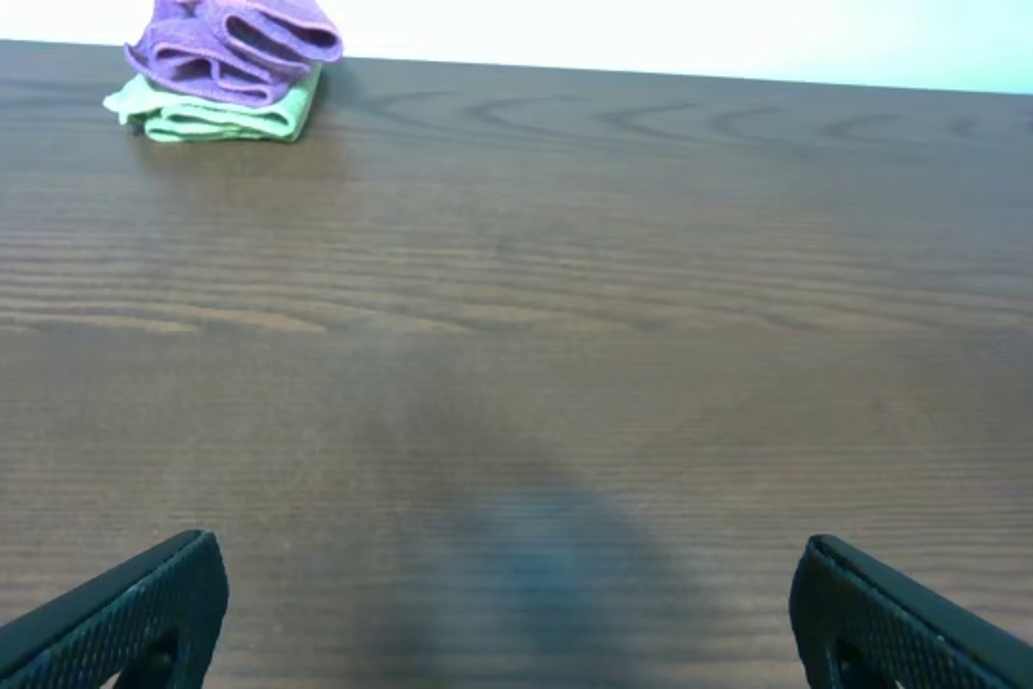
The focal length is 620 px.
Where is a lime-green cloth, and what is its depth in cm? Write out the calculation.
Pixel: (178, 117)
Edge pixels: (118, 113), (311, 102)
Apparent span = √((311 − 118)² + (113 − 102)²) = 193 px
Actual span ≈ 12.6 cm
Depth = focal length × actual span ÷ apparent span = 620 × 12.6 ÷ 193 = 40.5 cm
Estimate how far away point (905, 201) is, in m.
0.461
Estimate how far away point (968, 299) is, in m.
0.383
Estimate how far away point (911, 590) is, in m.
0.074
